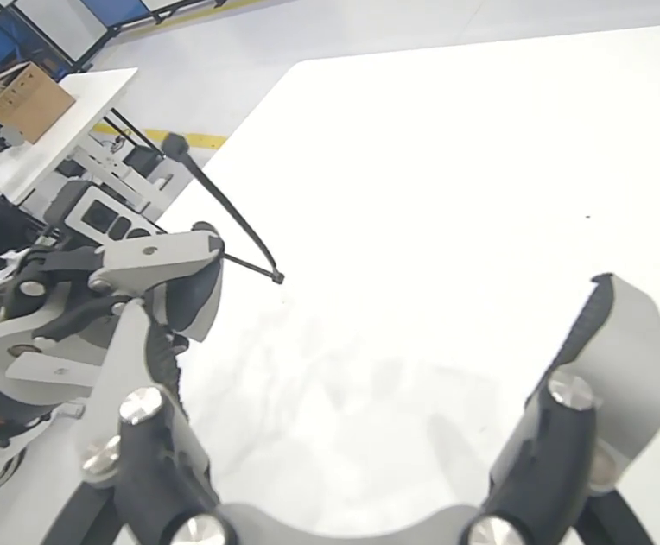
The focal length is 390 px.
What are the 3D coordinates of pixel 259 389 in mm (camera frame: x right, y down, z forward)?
(-60, 107, 359)

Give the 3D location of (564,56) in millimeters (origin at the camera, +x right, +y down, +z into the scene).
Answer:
(236, -216, 354)

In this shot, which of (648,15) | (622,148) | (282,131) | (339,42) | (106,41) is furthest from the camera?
(106,41)

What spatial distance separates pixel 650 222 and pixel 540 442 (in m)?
0.265

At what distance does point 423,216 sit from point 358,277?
8.4 cm

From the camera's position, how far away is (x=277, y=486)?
11.97 inches

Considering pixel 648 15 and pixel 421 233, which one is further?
pixel 648 15

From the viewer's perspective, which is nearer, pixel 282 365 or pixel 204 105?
pixel 282 365

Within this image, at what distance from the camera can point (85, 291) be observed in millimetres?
191

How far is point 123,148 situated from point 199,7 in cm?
211.6

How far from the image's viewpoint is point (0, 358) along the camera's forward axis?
19.8 cm

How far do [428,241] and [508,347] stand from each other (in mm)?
120

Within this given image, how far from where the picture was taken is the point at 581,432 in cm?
6.6

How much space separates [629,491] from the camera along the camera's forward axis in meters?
0.185

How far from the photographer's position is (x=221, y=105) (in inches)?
97.93

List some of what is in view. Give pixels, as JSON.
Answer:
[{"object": "zip tie", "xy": [225, 202]}]

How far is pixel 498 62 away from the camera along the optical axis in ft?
1.307

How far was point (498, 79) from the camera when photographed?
38.6 cm
